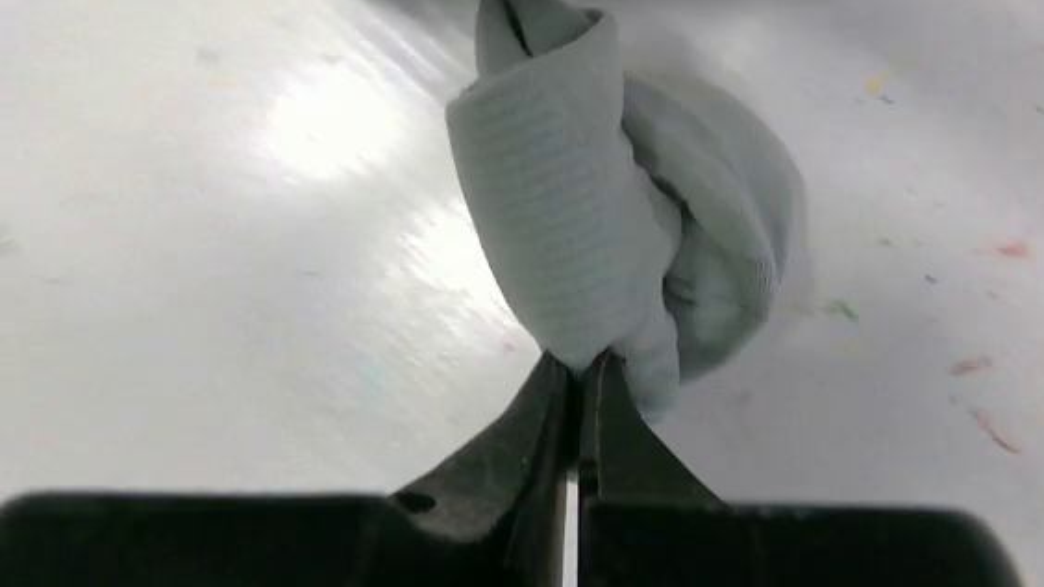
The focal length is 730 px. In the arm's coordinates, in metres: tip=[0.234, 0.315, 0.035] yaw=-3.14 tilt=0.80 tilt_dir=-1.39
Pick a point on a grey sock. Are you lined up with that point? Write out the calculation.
Grey sock: at (621, 232)
Spot straight below the gripper: (606, 341)
Error right in the picture ≈ 0.011 m
Error up in the picture ≈ 0.028 m
Picture right, in the arm's axes = (cos(yaw), sin(yaw)) = (cos(-3.14), sin(-3.14)) = (-1.000, -0.002)
Picture up, in the arm's axes = (-sin(yaw), cos(yaw)) = (0.002, -1.000)
Move = error right × picture right + error up × picture up = 0.011 × (-1.000, -0.002) + 0.028 × (0.002, -1.000) = (-0.011, -0.028) m
New position = tip + move = (0.234, 0.315) + (-0.011, -0.028) = (0.223, 0.287) m
Distance to move = √((-0.011)² + (-0.028)²) = 0.030 m
Lined up (within 0.02 m)? 0.030 ≥ 0.02, so no
